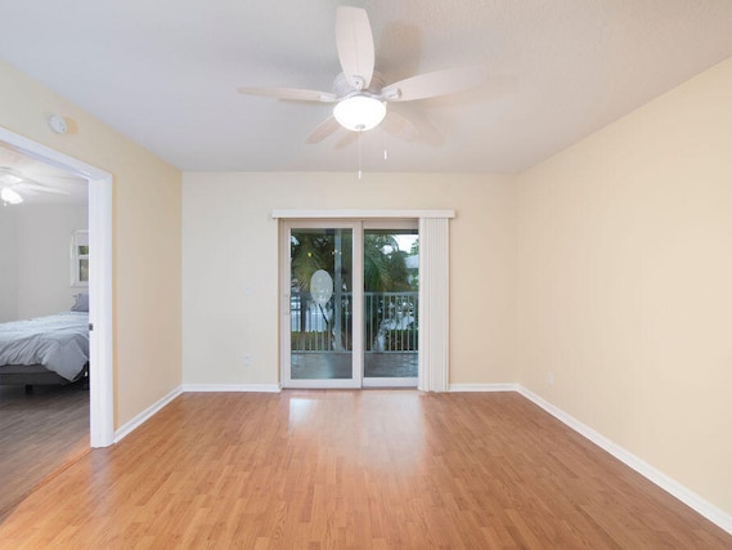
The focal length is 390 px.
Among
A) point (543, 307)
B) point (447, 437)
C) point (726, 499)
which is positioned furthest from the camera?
point (543, 307)

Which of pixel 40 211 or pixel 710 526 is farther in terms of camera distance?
pixel 40 211

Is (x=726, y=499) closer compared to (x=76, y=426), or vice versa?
(x=726, y=499)

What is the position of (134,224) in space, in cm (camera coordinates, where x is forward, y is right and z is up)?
(329, -200, 43)

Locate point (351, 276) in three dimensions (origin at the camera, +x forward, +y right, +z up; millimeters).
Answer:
(4512, -173, -15)

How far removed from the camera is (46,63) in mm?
2022

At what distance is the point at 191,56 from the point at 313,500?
98.8 inches

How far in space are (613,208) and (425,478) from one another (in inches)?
92.3

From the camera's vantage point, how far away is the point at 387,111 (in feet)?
8.07

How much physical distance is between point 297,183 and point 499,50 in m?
2.71

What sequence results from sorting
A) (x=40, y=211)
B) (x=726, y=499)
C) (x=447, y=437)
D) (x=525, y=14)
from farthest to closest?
(x=40, y=211) > (x=447, y=437) > (x=726, y=499) > (x=525, y=14)

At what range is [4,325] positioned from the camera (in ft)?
14.7

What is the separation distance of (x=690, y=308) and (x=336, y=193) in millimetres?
3147

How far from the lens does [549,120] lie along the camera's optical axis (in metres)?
2.90

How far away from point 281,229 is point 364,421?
2263 mm

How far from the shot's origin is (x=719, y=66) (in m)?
2.16

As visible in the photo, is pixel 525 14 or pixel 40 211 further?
pixel 40 211

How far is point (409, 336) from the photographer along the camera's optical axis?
4614mm

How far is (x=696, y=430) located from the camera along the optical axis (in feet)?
7.57

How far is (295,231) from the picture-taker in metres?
4.48

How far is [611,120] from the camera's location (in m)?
2.91

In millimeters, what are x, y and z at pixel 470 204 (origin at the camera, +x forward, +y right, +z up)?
(4437, 1153, 790)

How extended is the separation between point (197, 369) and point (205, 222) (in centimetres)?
162
